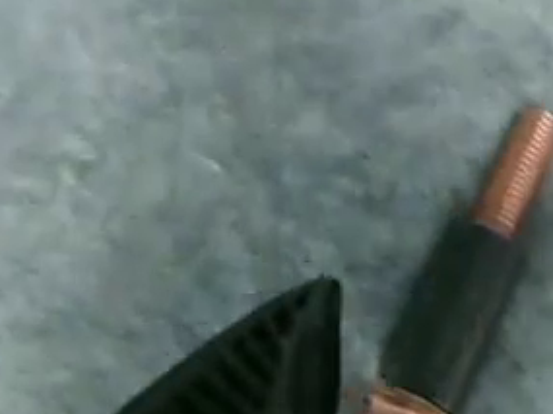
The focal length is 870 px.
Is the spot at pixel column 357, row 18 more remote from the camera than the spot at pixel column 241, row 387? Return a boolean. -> true
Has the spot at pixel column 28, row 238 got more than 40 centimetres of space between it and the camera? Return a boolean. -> false
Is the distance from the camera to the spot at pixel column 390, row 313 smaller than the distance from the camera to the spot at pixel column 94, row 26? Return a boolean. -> true
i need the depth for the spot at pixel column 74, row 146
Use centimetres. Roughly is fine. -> about 20 centimetres
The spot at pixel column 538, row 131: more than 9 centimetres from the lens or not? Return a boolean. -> true
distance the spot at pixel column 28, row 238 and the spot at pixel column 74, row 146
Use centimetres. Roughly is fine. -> about 2 centimetres
